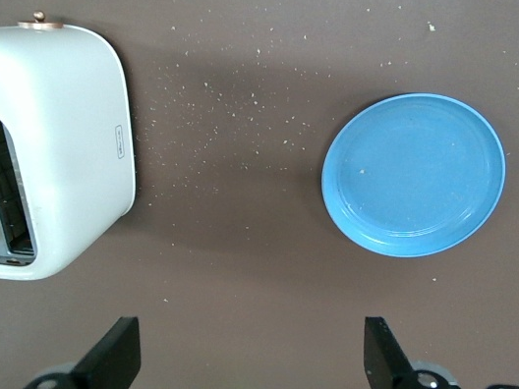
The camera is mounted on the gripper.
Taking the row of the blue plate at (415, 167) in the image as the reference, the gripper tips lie below it.
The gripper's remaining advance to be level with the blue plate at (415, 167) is 277 mm.
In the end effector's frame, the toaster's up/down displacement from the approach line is 85 mm up.
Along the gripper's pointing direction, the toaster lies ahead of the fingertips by 150 mm.
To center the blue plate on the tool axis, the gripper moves 167 mm right and 54 mm up.
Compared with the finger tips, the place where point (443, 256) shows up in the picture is higher.
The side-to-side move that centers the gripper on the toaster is 178 mm left.
